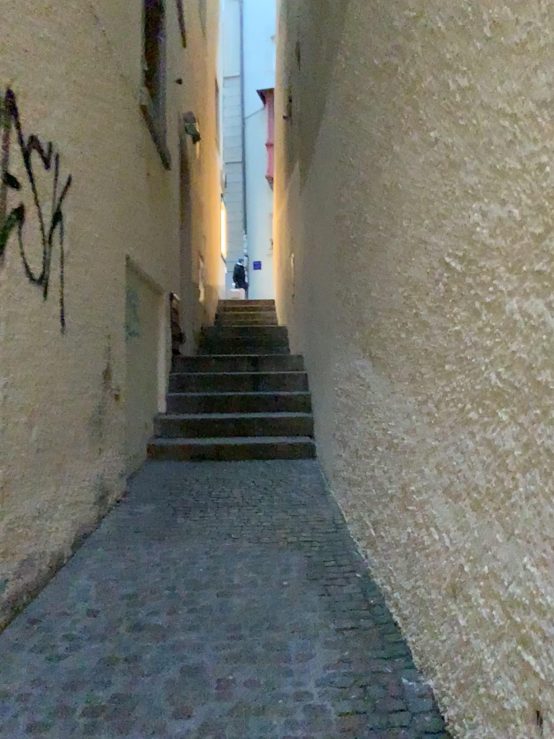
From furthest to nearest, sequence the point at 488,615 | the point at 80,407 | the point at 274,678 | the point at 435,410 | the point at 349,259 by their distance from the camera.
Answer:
the point at 80,407 → the point at 349,259 → the point at 274,678 → the point at 435,410 → the point at 488,615

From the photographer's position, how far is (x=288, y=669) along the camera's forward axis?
174 centimetres

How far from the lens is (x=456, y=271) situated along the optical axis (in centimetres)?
136

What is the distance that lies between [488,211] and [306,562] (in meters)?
1.81

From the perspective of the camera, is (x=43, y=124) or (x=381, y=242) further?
(x=43, y=124)

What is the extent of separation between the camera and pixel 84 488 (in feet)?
9.98

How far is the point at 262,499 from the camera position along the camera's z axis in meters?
3.63

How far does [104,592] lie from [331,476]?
68.7 inches

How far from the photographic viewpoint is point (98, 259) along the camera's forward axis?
336 cm

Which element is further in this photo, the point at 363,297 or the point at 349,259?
the point at 349,259

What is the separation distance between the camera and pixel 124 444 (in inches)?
164

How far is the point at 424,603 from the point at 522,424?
0.72 metres

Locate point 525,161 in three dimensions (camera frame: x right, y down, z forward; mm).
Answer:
(427, -342, 1048)

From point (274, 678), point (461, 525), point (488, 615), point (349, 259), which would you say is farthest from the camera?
point (349, 259)

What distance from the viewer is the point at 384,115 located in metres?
2.06

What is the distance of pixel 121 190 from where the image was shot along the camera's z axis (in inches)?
155

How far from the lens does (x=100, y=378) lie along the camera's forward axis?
3518 millimetres

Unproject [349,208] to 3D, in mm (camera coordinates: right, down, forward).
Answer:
(335, -702, 2799)

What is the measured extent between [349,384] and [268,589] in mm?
988

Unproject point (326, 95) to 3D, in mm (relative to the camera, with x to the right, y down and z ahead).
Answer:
(299, -1582, 3637)

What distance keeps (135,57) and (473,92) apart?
389 cm

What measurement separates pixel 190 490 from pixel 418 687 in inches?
96.8

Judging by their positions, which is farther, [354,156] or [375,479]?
[354,156]
